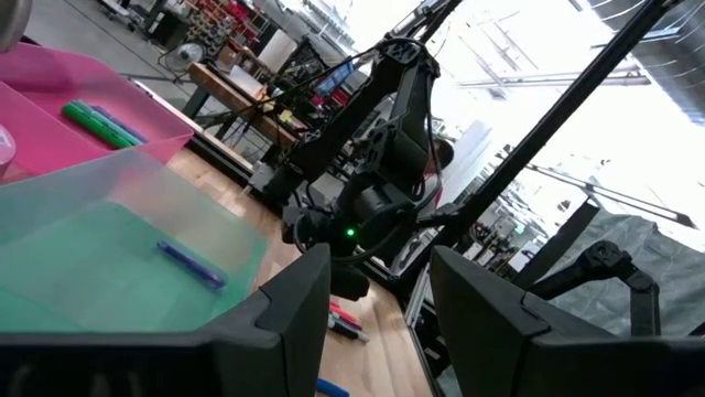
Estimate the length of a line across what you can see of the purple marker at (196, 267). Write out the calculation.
Actual size ≈ 8.6 cm
Edge pixels: (160, 240), (221, 287)
Apparent size = √((221 − 160)² + (287 − 240)²) = 77 px
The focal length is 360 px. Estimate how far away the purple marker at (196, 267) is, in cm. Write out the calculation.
Depth = focal length × actual size ÷ apparent size = 360 × 8.6 ÷ 77 = 40.2 cm
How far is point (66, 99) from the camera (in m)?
0.518
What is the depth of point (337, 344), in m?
0.488
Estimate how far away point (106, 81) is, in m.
0.559
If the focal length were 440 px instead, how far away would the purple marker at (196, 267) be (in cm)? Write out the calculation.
Depth = focal length × actual size ÷ apparent size = 440 × 8.6 ÷ 77 = 49.1 cm
